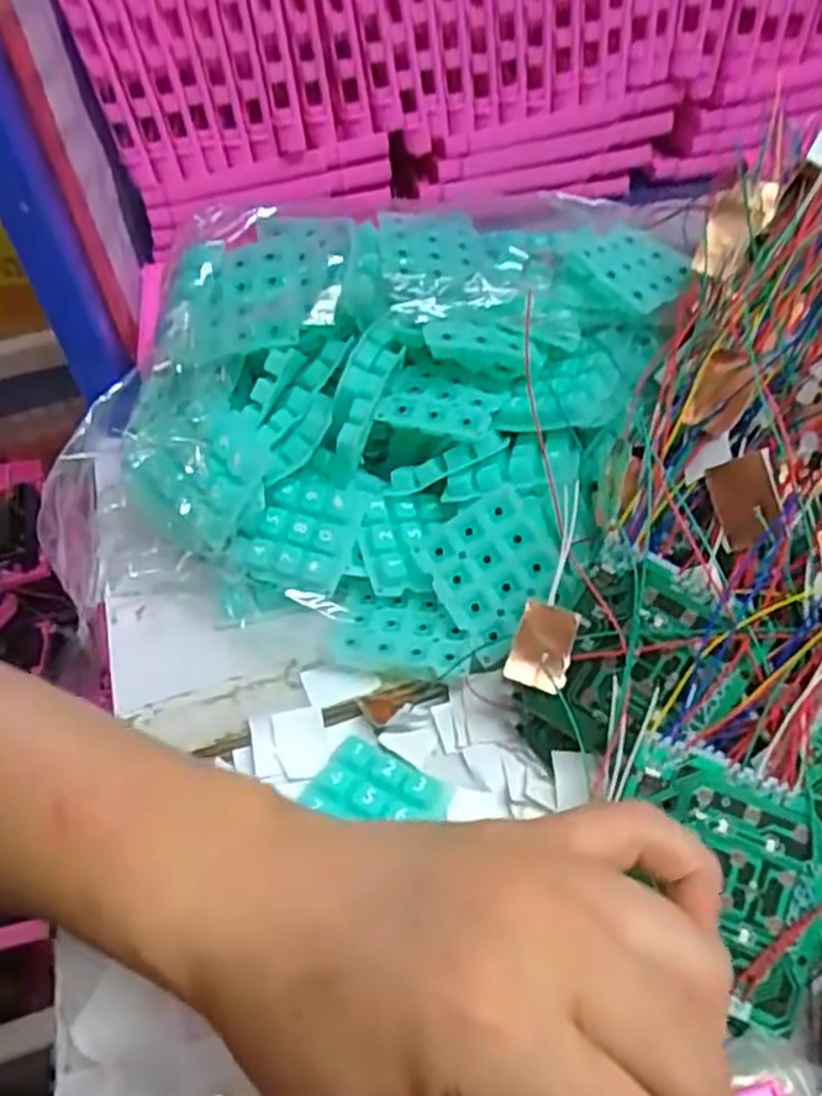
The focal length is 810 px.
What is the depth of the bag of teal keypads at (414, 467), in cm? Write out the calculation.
Endpoints: (72, 450), (623, 450)
Actual size ≈ 24.6 cm
Size in pixels = 623 - 72 = 551 px
Depth = focal length × actual size / size in pixels = 810 × 24.6 / 551 = 36.2 cm
